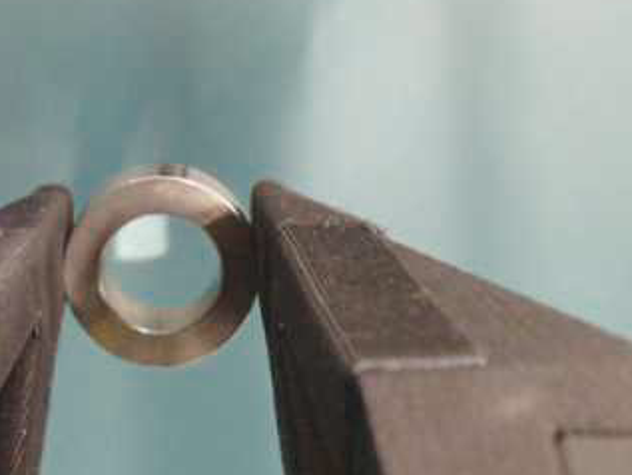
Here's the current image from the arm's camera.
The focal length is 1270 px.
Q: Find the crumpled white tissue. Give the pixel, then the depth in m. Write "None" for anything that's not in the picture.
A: None
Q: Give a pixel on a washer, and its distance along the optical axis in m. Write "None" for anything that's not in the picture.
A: (162,346), 0.163 m
